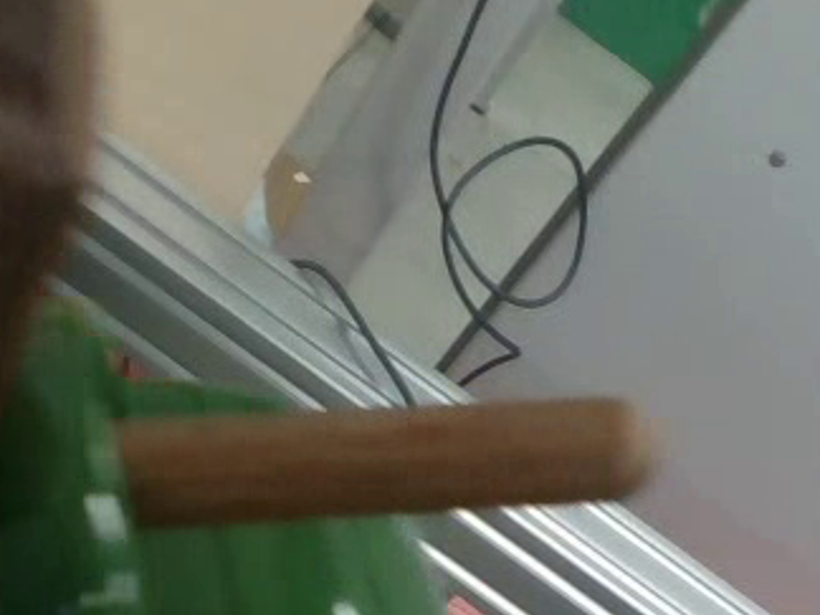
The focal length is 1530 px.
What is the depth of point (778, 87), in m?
0.75
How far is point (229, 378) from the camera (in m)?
0.69
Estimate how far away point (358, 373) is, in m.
0.70
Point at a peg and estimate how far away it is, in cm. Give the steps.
Pixel: (378, 461)
Endpoints: (126, 475), (652, 445)
Size in the image = √((652 - 126)² + (475 - 445)²) = 527 px
Real size ≈ 4.4 cm
Distance from the camera = focal length · real size / size in the image = 1530 · 4.4 / 527 = 12.8 cm
